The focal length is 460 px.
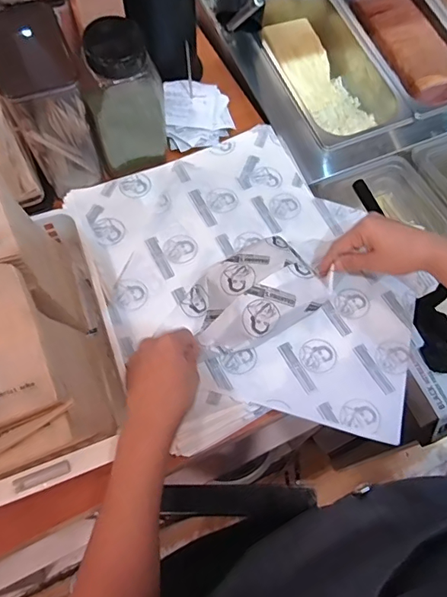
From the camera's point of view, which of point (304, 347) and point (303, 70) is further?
point (303, 70)

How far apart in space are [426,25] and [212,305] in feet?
2.092

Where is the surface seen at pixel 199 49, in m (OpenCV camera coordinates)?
(-0.040, -0.423, 0.773)

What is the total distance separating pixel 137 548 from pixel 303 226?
41.4 centimetres

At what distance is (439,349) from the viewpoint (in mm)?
578

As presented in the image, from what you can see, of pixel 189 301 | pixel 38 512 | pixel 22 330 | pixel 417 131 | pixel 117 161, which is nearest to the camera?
pixel 22 330

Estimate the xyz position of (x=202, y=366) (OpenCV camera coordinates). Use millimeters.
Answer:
(-23, 76, 513)

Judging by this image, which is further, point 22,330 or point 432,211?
point 432,211

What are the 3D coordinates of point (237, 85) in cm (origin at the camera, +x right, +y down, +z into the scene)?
(2.3, -33.9, 72.4)

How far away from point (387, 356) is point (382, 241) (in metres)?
0.132

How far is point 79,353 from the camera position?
1.588ft

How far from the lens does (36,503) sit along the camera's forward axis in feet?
1.531

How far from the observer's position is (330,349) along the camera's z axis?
52.3cm

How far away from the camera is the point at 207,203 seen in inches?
24.11

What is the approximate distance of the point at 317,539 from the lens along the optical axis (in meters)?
0.351

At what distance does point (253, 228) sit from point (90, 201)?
8.54 inches

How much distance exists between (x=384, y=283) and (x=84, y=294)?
365mm

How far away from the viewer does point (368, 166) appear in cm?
67.7

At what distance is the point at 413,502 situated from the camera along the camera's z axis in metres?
0.341

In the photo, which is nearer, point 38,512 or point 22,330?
point 22,330

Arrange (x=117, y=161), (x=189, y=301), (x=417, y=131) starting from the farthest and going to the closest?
(x=417, y=131) > (x=117, y=161) > (x=189, y=301)

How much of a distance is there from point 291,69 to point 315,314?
1.583 ft

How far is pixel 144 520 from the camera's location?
0.360 meters
